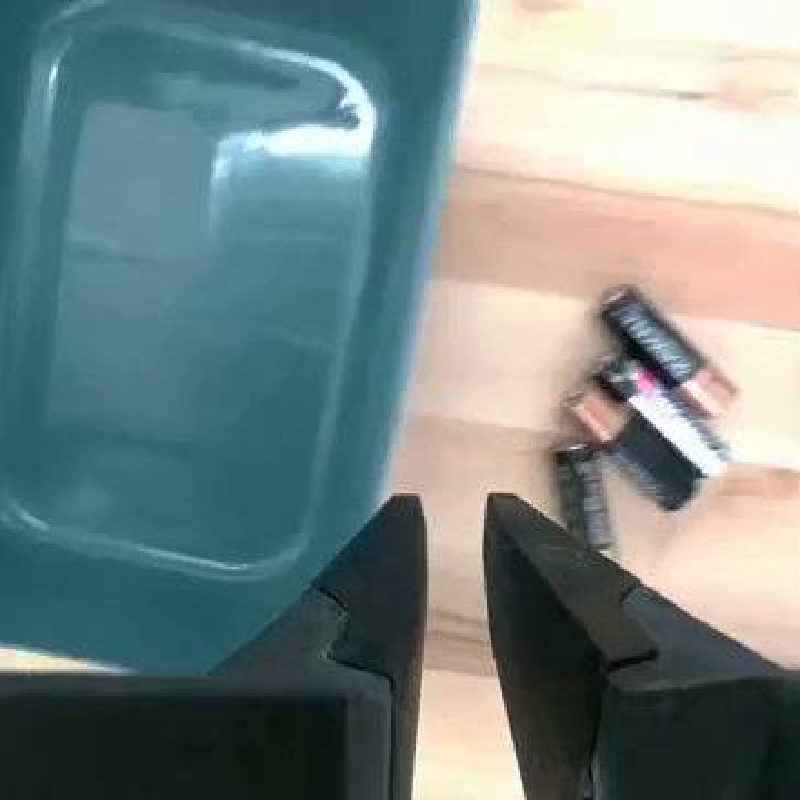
Looking at the image, how far left or right of the fingertips is the blue-grey bin at pixel column 194, row 334? Round it.
3 inches left
Forward gap along the gripper's pointing direction between gripper tips and the blue-grey bin at pixel column 194, row 334? Round it.
about 5 inches
